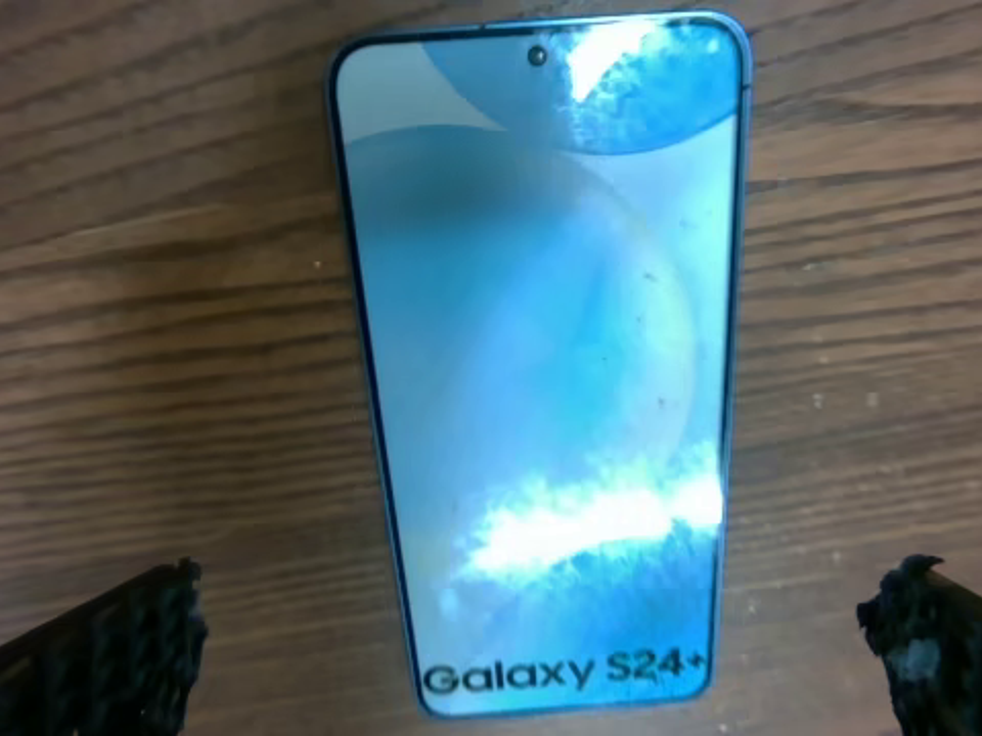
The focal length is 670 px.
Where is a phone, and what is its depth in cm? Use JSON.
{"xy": [541, 135], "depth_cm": 11.9}
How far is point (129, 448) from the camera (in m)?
0.15
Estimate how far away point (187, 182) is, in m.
0.13
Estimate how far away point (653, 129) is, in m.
0.12
